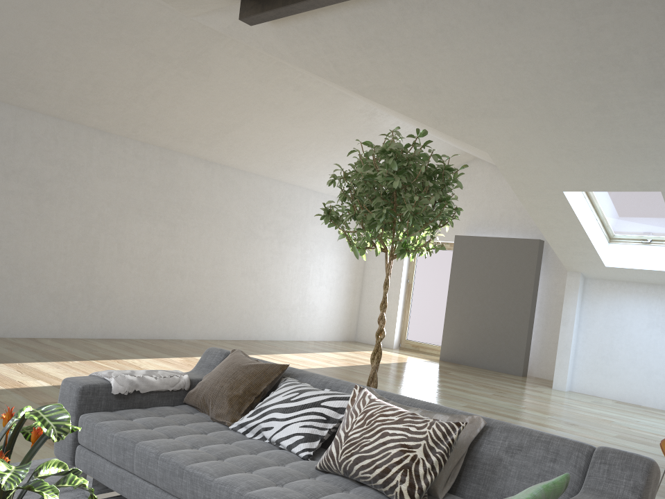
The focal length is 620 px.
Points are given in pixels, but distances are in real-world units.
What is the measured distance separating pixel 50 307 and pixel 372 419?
22.8ft

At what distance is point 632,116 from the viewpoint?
5.38 meters

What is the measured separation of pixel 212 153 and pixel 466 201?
4543 mm

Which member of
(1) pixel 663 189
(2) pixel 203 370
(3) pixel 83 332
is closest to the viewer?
(2) pixel 203 370

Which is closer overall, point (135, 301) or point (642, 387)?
point (642, 387)

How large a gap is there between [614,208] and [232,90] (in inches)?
197

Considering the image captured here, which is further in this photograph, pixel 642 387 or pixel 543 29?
pixel 642 387

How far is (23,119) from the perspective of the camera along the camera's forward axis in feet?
25.8

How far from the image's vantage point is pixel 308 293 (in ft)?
37.7

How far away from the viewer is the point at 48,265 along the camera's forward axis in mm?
8114

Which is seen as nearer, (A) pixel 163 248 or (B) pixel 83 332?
(B) pixel 83 332

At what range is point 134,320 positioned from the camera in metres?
8.98

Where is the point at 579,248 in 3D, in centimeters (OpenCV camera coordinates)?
(325, -3, 792)

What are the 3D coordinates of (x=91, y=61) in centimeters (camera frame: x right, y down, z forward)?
(-263, -204, 720)

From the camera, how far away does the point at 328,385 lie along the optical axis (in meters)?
2.97

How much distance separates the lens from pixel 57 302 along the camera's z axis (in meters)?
8.20

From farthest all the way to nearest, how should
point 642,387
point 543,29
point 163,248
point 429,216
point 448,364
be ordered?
point 448,364 → point 163,248 → point 642,387 → point 543,29 → point 429,216

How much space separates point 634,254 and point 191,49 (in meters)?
6.00

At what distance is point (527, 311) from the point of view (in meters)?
9.73

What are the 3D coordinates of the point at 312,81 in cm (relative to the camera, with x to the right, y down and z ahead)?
(-25, -213, 814)

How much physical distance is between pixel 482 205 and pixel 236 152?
436 cm

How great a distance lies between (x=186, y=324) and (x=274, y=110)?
3508 mm

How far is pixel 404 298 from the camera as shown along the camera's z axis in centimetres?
1203
